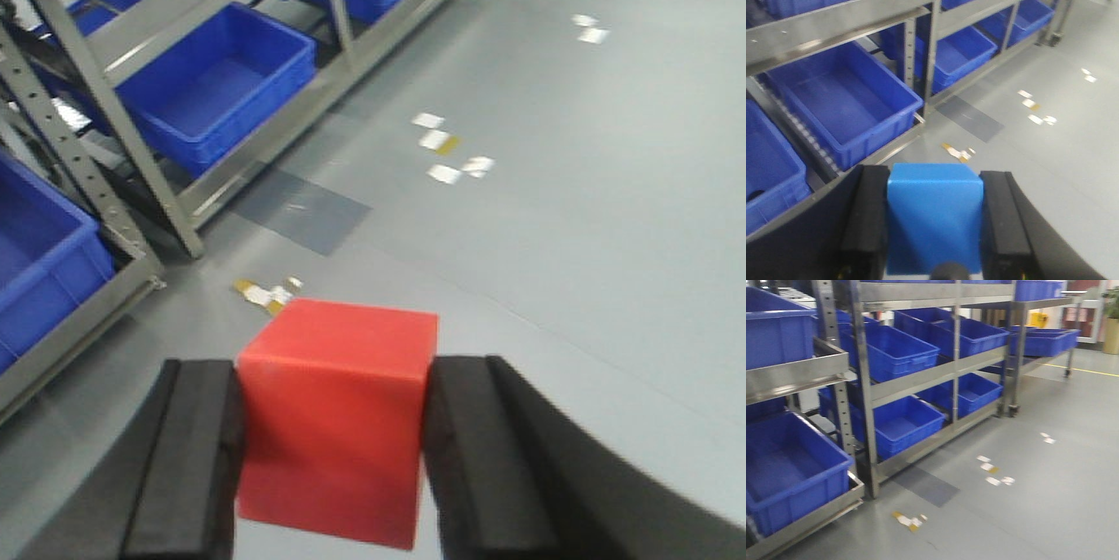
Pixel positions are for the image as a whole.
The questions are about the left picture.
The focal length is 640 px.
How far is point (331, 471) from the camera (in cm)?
11.1
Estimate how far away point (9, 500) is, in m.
1.242
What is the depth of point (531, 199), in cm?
139.7
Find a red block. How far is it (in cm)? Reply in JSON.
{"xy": [334, 418], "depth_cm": 10.8}
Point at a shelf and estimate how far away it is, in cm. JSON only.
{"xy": [177, 12], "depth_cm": 114.7}
